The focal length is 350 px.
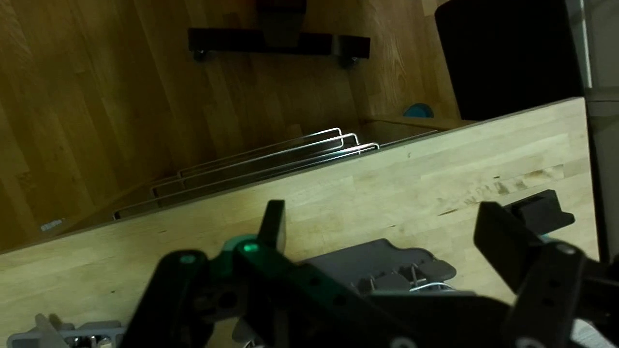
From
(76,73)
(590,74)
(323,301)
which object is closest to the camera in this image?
(323,301)

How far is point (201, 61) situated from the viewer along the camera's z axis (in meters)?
1.301

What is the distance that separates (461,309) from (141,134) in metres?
1.430

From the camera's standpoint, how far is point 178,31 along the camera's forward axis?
1.283 meters

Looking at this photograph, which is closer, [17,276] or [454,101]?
[17,276]

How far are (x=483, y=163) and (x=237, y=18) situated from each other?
1.082 metres

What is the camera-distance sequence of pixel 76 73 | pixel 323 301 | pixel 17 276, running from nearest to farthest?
pixel 323 301, pixel 17 276, pixel 76 73

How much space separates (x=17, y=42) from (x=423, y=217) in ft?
4.878

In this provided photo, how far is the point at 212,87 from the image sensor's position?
1.330 meters

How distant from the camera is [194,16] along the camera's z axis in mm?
1280

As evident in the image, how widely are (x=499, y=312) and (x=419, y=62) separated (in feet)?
4.714

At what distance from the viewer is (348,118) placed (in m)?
1.402

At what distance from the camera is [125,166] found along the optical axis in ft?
4.435

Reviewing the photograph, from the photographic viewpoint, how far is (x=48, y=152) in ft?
4.318

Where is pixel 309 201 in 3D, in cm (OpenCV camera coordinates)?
(-0.3, 3.8, 51.9)

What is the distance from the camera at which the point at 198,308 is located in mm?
101

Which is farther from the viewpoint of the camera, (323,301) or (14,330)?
(14,330)

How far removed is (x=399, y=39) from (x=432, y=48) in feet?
0.451

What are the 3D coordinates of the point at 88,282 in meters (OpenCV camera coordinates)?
(-0.322, 0.155, 0.513)

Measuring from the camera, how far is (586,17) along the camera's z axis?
3.024 feet

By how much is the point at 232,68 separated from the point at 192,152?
352mm

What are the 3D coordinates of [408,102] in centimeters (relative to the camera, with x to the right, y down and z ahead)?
(38.7, -29.4, 141.5)

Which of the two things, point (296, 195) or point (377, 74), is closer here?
point (296, 195)
